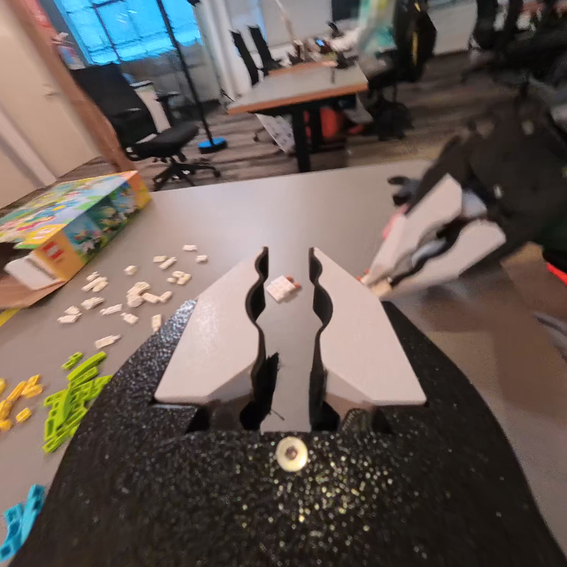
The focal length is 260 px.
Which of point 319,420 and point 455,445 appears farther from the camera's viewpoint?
point 319,420

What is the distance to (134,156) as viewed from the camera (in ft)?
7.232

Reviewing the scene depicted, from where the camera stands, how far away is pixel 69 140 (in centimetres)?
378.6

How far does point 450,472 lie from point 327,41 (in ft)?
10.867

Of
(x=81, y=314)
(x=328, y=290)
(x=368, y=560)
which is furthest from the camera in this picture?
(x=81, y=314)

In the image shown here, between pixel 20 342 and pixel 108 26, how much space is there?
246.80 inches

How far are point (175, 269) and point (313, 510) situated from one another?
0.347 metres

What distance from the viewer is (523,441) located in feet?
0.507

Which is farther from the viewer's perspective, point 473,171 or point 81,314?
point 81,314

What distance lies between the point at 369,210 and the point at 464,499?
14.27 inches

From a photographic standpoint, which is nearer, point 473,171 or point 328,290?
point 328,290

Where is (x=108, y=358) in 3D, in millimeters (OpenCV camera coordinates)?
(-174, 74, 263)

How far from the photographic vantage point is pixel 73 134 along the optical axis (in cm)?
384.9

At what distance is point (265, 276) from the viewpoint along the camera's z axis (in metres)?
0.108

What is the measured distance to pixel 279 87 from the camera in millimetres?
1608

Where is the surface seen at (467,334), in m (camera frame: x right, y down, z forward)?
(0.150, 0.041, 0.207)

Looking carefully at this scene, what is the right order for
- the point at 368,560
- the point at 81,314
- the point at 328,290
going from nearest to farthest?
the point at 368,560
the point at 328,290
the point at 81,314

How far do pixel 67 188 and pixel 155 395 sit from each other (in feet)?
2.048

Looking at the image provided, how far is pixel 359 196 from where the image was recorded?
0.397 m

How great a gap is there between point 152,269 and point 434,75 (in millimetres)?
5693

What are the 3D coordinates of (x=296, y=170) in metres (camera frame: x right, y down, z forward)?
(0.123, -1.033, 2.291)

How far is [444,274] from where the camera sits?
0.201 metres

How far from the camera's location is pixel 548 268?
3.463ft
